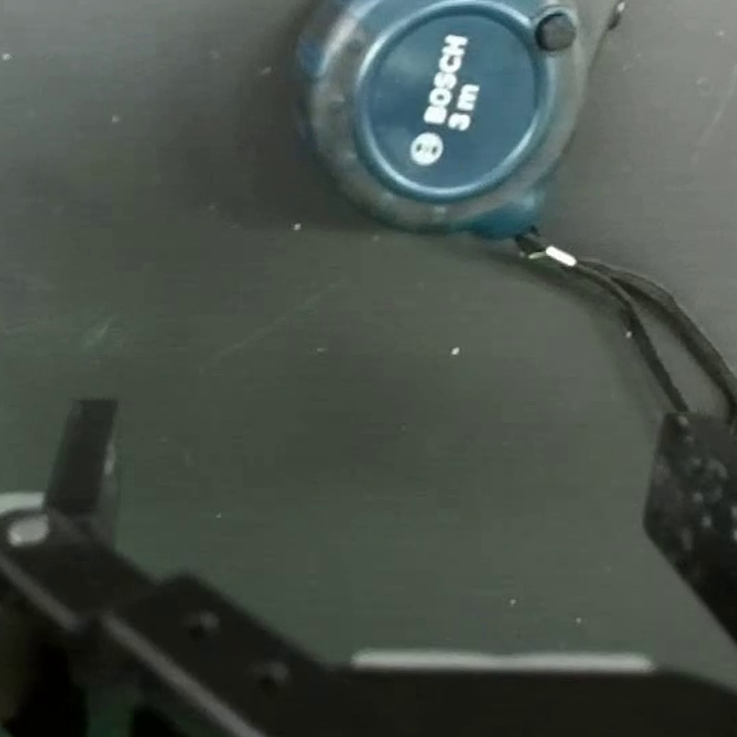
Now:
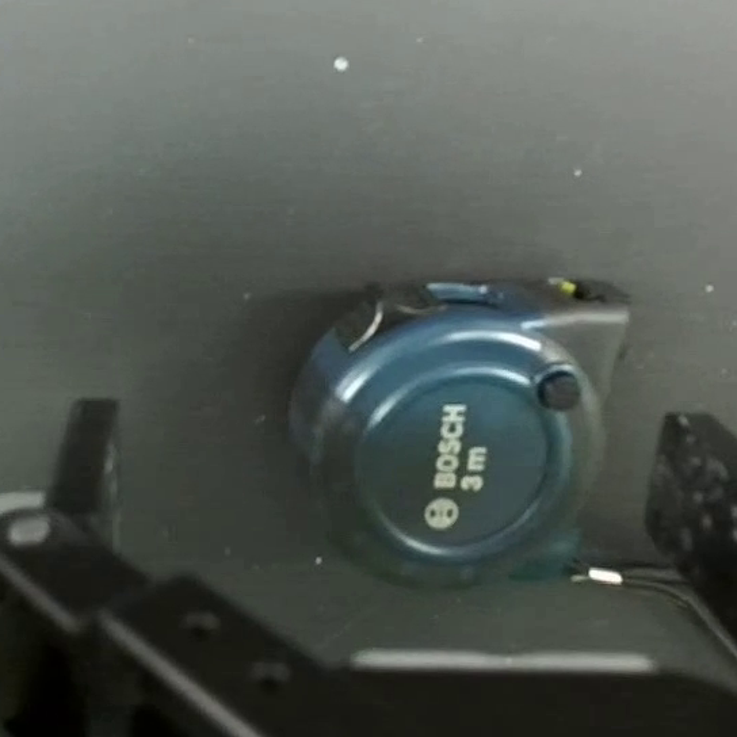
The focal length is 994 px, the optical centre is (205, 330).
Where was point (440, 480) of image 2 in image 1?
[431, 114]
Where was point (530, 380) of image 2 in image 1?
[529, 20]
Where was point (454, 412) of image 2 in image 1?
[455, 44]
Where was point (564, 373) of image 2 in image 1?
[561, 15]
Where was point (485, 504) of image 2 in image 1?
[468, 145]
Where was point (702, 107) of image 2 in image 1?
out of view
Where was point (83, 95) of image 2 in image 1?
out of view
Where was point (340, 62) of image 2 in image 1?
out of view
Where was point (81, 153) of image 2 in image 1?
out of view
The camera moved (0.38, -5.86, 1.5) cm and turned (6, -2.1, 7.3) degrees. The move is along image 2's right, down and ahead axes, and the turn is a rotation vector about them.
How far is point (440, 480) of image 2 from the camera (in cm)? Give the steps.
In image 1: (431, 114)
Lens distortion: small
Without the rotation = (431, 114) rotated by (-6, 2.1, -7.3) degrees = (442, 191)
Parallax in y = 191 − 480 = -289 px
Pixels from centre = 191 − 330 = -139 px
Depth = (focal length × move down − pixels from centre × move ahead) / parallax = (994 × (-5.86) − (-139) × 1.5) / (-289) = (-5824.84 − (-208.5)) / (-289) = -5616.34 / (-289) = 19.4 cm
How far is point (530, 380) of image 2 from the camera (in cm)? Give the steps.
In image 1: (529, 20)
Lens distortion: small
Without the rotation = (529, 20) rotated by (-6, 2.1, -7.3) degrees = (525, 88)
Parallax in y = 88 − 380 = -292 px
Pixels from centre = 88 − 330 = -242 px
Depth = (focal length × move down − pixels from centre × move ahead) / parallax = (994 × (-5.86) − (-242) × 1.5) / (-292) = (-5824.84 − (-363)) / (-292) = -5461.84 / (-292) = 18.7 cm
